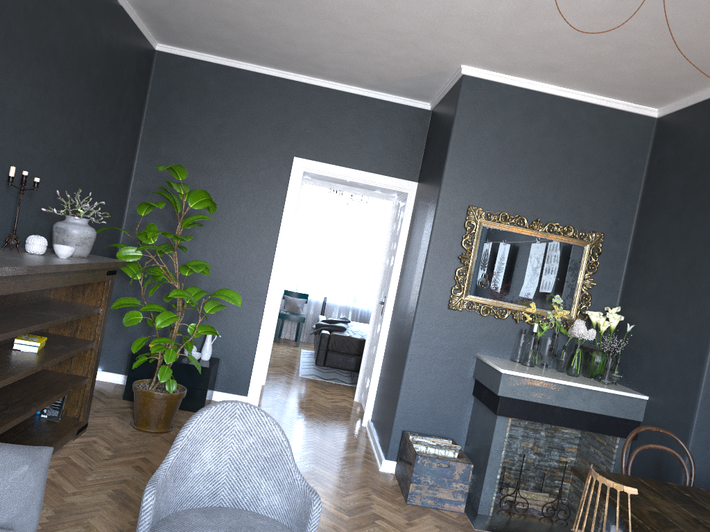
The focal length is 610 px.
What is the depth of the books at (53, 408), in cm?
400.4
